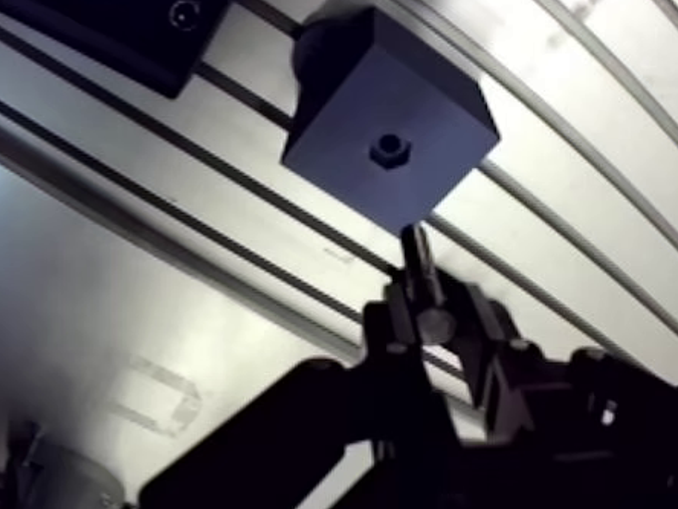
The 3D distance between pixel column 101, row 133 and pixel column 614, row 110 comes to 0.32 m.
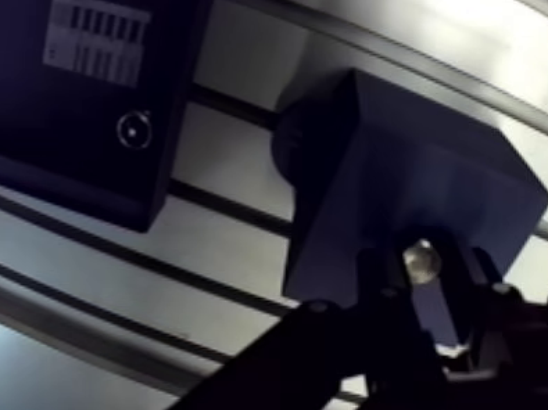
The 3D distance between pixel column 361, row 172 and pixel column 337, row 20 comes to 0.09 m.
